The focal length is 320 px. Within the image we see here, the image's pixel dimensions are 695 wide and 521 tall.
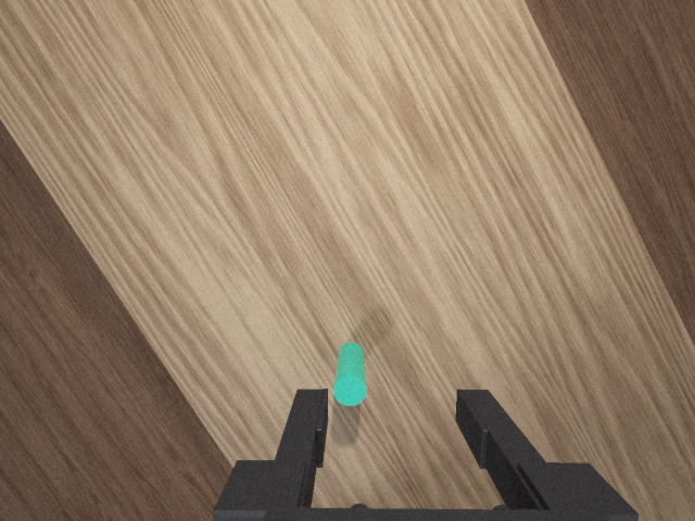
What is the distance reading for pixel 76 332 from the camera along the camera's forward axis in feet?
3.93

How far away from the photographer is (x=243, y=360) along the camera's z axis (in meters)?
0.35

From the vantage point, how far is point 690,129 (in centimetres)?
105.1

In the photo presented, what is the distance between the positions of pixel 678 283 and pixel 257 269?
1481 millimetres

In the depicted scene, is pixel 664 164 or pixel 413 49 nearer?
pixel 413 49

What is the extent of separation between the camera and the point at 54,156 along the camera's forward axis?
0.33 m

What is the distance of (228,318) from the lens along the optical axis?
342 millimetres

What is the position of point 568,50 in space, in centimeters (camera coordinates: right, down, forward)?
(72.5, -68.9, 103.4)

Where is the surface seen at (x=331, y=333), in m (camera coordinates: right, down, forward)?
(-0.017, 0.079, 0.341)

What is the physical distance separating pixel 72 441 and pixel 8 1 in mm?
1549

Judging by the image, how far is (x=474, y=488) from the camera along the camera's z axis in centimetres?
35.7

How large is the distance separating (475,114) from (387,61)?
0.10 meters

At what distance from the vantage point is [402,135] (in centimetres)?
31.5

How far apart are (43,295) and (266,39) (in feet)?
4.66

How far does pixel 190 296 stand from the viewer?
1.118ft

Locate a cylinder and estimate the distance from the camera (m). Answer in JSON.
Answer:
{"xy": [350, 375], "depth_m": 0.267}

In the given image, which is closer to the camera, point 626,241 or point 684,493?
point 626,241

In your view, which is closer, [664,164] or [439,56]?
[439,56]
